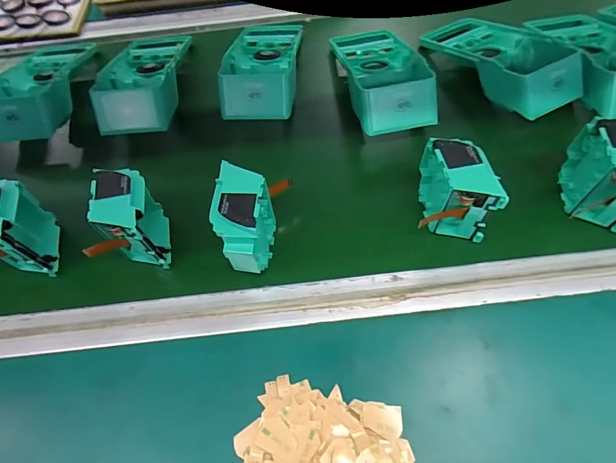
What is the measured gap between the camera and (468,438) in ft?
0.907

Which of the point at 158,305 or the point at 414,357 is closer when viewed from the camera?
the point at 414,357

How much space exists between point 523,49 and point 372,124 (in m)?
0.215

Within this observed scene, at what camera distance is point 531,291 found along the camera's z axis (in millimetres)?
328

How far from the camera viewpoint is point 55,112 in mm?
450

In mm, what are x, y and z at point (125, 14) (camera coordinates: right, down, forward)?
(-266, -317, 570)

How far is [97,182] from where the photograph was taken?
329mm

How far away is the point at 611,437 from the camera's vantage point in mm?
275

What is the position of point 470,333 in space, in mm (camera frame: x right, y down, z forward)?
(131, 82, 314)

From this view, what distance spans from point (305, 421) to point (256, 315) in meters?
0.093

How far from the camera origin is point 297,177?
406mm

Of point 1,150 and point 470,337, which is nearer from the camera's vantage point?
point 470,337

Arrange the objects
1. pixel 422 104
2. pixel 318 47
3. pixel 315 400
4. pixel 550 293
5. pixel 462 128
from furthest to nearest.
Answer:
pixel 318 47, pixel 462 128, pixel 422 104, pixel 550 293, pixel 315 400

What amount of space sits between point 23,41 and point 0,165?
21.1 centimetres

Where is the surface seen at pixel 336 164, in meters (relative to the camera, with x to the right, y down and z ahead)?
(0.030, -0.071, 0.416)

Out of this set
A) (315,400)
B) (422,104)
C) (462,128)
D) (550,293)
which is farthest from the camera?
(462,128)

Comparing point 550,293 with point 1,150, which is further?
point 1,150

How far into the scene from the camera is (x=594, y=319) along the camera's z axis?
1.034ft

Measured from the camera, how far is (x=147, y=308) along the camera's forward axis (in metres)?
0.342

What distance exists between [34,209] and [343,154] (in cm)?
31.4

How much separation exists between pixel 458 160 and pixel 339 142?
0.151m

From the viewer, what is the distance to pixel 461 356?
0.305 m

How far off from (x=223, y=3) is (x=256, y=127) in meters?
0.256
